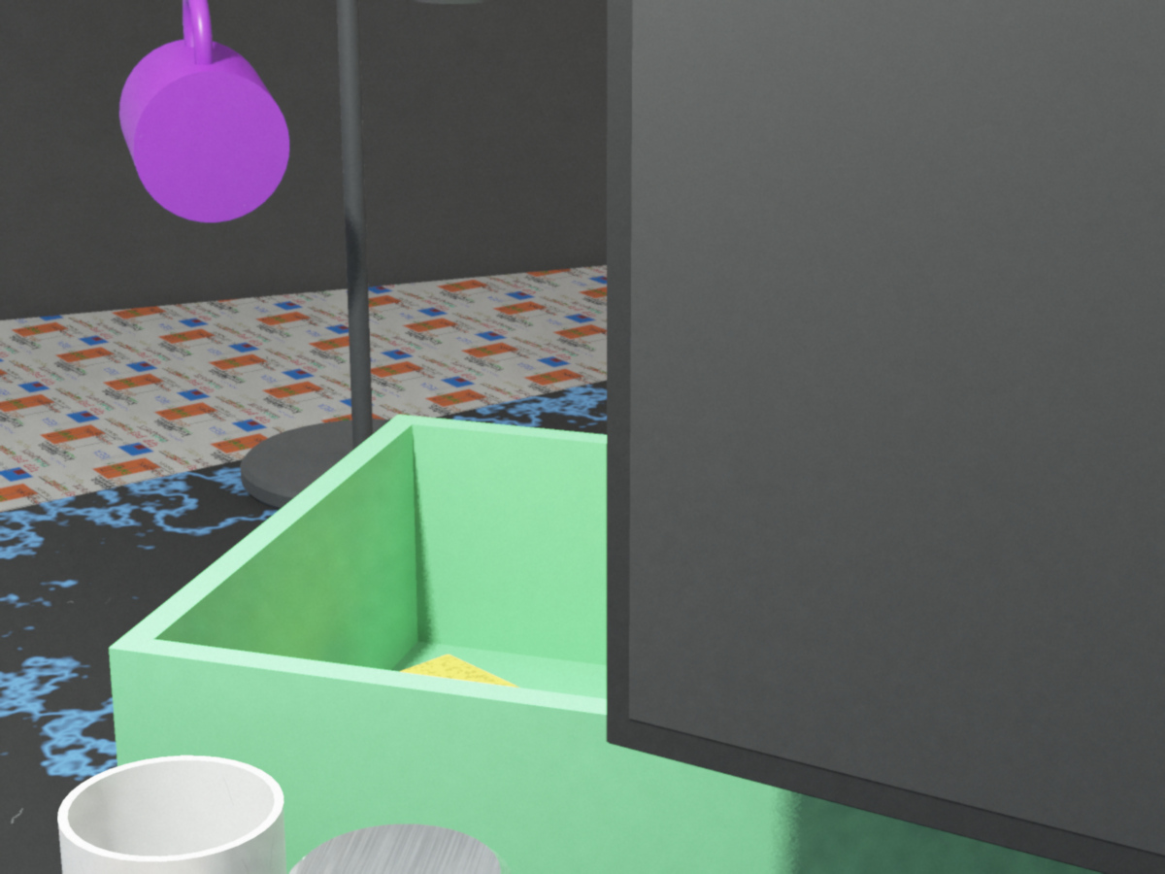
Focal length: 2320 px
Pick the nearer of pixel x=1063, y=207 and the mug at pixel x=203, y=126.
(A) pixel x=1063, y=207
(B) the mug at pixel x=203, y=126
A
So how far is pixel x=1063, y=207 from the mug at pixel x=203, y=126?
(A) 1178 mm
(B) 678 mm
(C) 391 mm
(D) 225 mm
B
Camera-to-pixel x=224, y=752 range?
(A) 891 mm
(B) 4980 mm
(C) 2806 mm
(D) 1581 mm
A
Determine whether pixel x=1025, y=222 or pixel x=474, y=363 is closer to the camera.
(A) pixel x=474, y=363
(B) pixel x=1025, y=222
B
